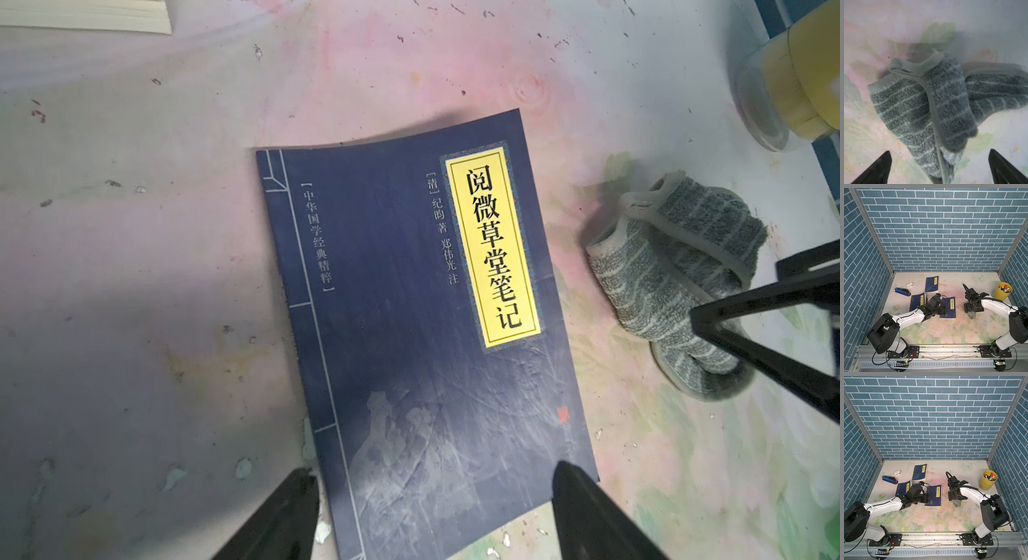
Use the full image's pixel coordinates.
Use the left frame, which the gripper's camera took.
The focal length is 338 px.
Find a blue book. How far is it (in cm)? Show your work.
Location: (406, 323)
Edges: (299, 365), (560, 308)
Size in pixels = √((560 - 299)² + (365 - 308)²) = 267 px
True size ≈ 12.8 cm
Distance = focal length × true size / size in pixels = 338 × 12.8 / 267 = 16.2 cm
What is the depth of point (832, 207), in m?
0.40
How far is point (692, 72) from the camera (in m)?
0.33
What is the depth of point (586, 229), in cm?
23.1
